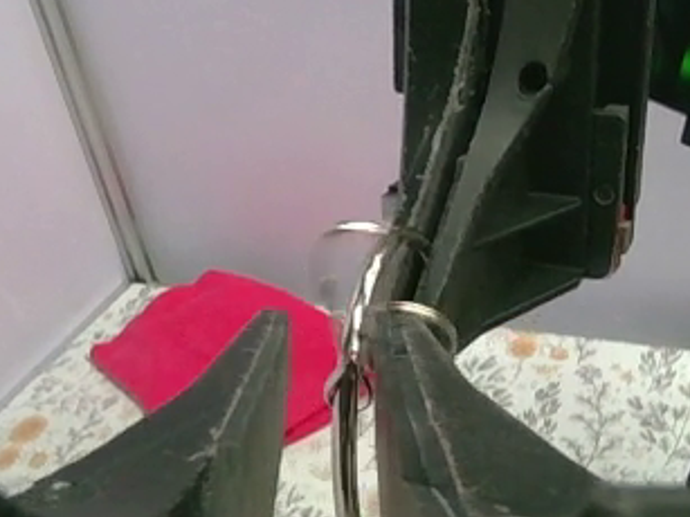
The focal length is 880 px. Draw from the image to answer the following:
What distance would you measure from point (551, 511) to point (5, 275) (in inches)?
38.92

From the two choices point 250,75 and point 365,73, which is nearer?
point 365,73

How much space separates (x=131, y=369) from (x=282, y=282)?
22.0 cm

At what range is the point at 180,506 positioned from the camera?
71 millimetres

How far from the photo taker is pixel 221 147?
100.1cm

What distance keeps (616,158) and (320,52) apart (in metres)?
0.674

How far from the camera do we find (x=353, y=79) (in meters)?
0.885

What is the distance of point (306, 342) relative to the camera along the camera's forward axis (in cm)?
91.9

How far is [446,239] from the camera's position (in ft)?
0.688

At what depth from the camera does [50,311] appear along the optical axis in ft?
3.416

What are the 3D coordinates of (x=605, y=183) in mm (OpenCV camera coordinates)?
(73, -21, 245)

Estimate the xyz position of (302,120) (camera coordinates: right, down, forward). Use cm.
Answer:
(-4.6, -14.9, 93.7)

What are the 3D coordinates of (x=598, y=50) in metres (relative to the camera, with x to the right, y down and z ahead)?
(0.068, -0.056, 0.231)

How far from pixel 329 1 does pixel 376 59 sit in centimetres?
7.3

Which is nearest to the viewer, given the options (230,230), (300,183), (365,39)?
(365,39)

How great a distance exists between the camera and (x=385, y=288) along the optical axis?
0.671 feet

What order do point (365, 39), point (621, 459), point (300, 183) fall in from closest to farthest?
1. point (621, 459)
2. point (365, 39)
3. point (300, 183)

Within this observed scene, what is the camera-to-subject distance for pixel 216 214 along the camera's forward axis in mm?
1060

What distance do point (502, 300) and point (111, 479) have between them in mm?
169

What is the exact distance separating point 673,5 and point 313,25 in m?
0.579

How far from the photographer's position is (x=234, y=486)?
9.7cm

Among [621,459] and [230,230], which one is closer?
[621,459]

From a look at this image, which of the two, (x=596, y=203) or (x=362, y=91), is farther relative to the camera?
(x=362, y=91)
